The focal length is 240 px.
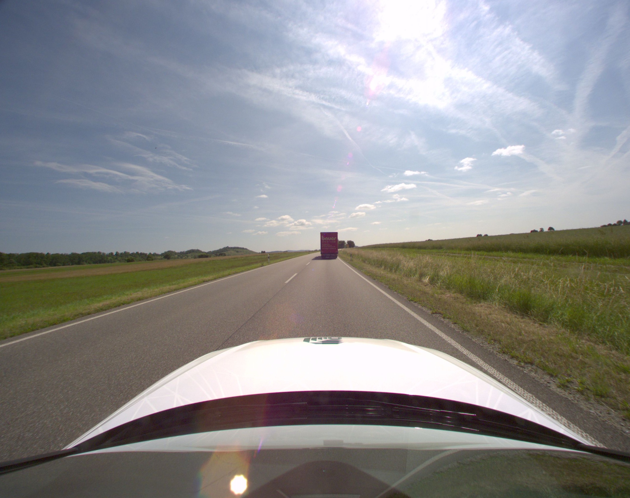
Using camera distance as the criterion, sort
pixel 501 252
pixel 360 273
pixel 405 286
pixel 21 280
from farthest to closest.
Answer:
pixel 21 280, pixel 501 252, pixel 360 273, pixel 405 286

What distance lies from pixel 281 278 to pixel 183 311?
675 cm

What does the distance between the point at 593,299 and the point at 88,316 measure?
11.8 meters

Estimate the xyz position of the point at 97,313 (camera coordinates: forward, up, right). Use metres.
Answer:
(6.13, -1.69, -5.77)

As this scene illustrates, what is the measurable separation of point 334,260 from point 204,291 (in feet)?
73.1

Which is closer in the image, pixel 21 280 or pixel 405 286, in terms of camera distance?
pixel 405 286

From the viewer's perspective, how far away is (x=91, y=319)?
5624mm

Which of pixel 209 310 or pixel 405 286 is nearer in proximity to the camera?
pixel 209 310

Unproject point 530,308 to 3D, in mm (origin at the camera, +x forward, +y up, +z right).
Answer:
(5204, -1320, 4656)

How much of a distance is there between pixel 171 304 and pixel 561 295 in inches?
406

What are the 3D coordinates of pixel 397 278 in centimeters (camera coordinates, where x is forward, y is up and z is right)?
(1093, -142, 360)

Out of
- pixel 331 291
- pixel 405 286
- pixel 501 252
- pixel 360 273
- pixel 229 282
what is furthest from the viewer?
pixel 501 252

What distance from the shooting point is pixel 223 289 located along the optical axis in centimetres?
927

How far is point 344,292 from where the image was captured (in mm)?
8137

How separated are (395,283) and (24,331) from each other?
10740mm

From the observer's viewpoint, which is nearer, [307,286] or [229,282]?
[307,286]

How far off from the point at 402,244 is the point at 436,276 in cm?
3447

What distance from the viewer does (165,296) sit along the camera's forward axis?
27.3 feet

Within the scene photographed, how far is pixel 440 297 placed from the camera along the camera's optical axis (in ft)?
22.8

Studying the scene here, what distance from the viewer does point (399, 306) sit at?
617 centimetres

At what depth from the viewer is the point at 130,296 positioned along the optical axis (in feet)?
28.8

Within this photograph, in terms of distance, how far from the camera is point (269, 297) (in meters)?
7.49

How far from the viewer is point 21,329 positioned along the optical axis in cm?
505
